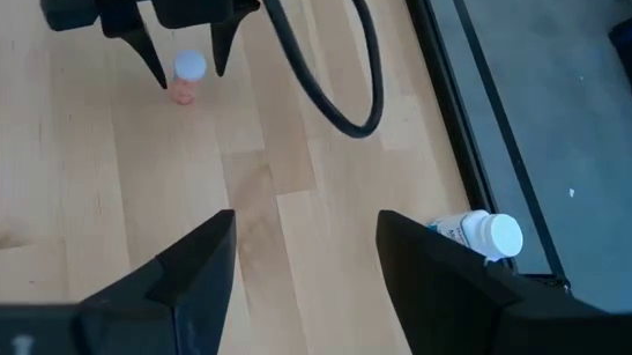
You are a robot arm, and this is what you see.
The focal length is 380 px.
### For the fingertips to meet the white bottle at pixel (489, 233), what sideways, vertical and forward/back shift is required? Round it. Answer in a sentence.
It's 19 cm to the right, 13 cm down and 20 cm forward.

